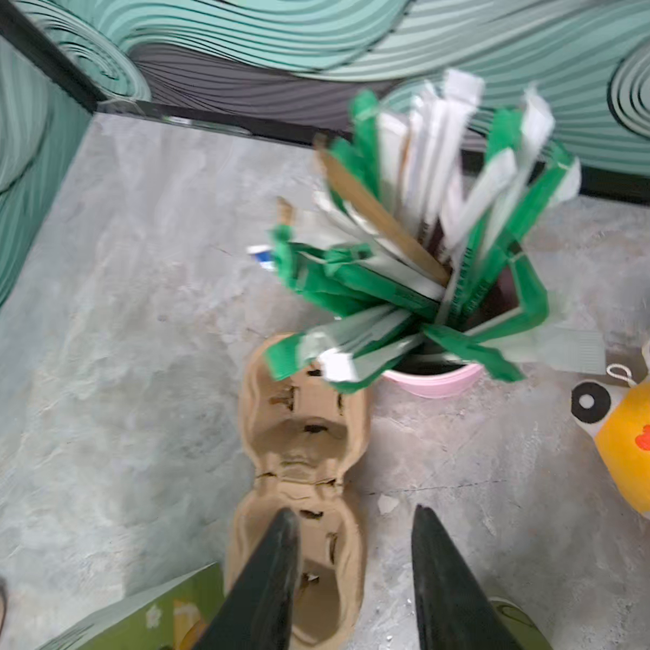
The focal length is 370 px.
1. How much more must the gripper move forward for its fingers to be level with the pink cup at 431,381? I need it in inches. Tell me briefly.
Looks like 3.8 inches.
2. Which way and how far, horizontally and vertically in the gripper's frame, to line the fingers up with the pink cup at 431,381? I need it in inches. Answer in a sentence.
The gripper should go 1.7 inches to the right and 1.0 inches down.
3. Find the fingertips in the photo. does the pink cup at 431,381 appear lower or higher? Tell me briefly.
In the photo, the pink cup at 431,381 appears higher than the fingertips.
